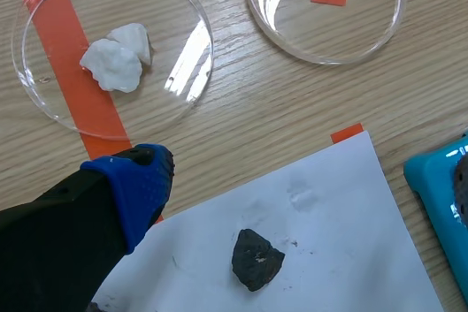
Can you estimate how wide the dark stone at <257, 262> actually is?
23 mm.
